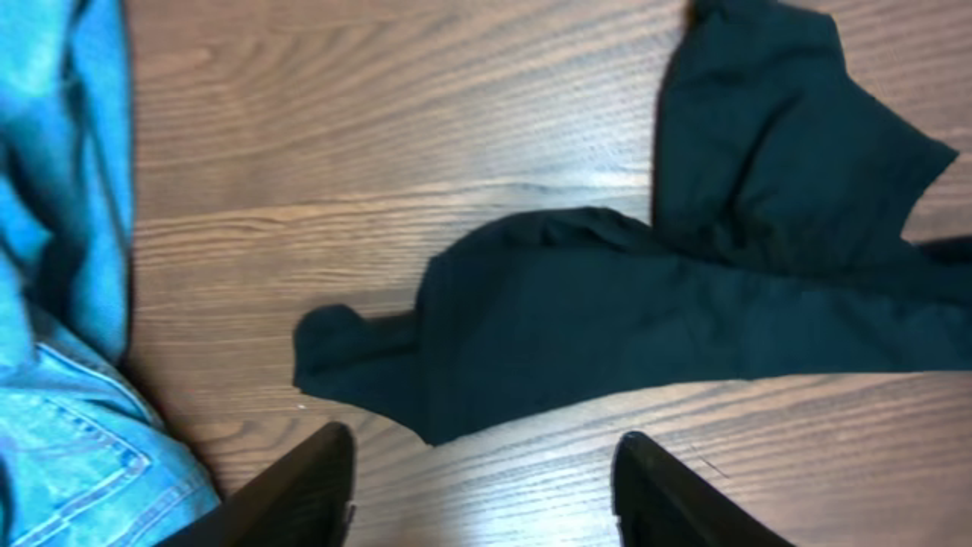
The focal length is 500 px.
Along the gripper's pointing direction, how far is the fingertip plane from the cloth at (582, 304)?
23.5 cm
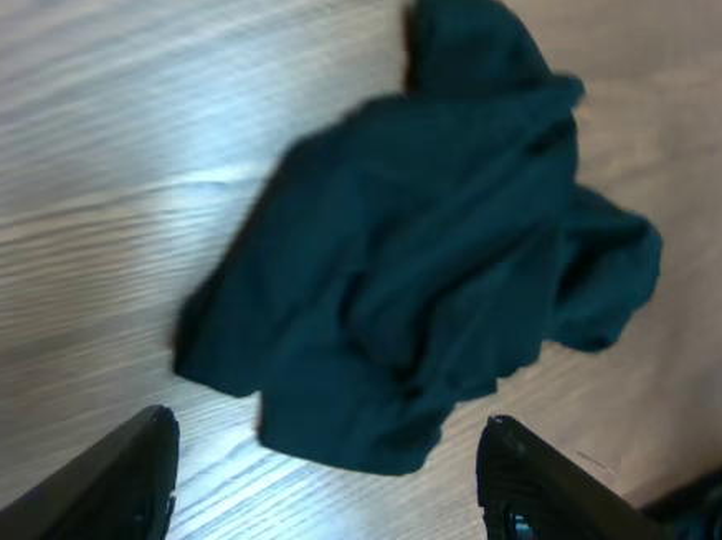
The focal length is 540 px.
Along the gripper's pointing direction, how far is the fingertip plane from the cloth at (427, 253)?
24.1 cm
